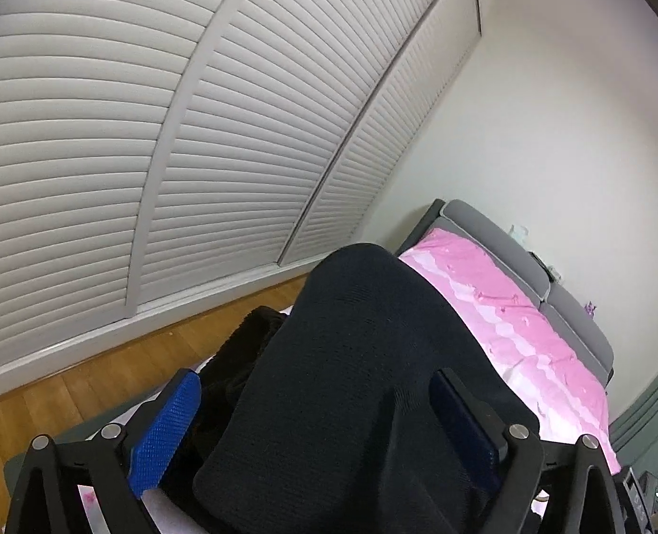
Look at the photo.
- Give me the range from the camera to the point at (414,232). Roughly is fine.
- 187 cm
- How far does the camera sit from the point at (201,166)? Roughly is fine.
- 75 cm
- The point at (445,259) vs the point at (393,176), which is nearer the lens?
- the point at (445,259)
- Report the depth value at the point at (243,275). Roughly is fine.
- 140 cm
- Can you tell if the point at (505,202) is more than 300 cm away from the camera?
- nope
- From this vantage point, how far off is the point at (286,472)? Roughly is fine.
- 8 cm
